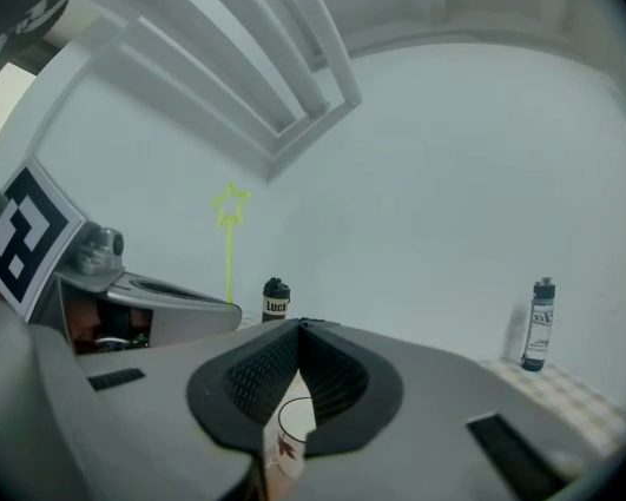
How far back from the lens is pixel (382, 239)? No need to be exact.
roughly 24 inches
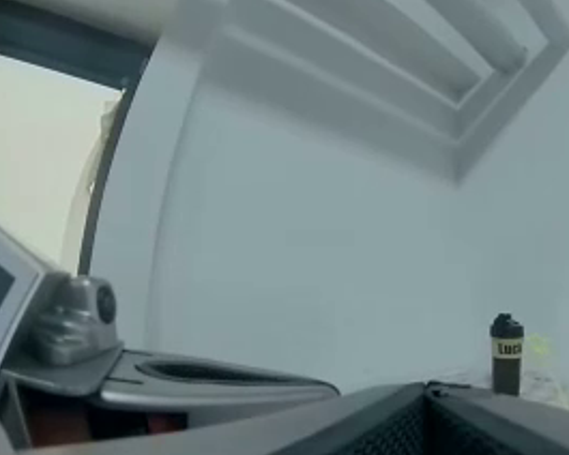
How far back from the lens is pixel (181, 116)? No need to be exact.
roughly 27 inches
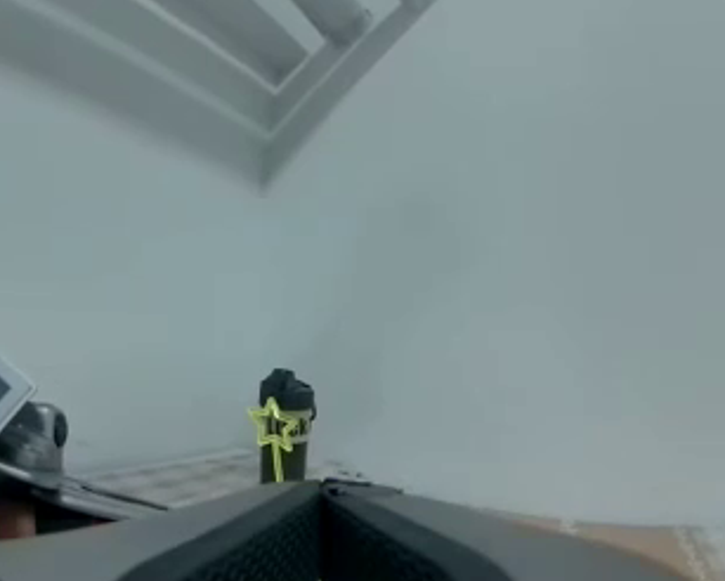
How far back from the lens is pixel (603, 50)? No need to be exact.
roughly 22 inches
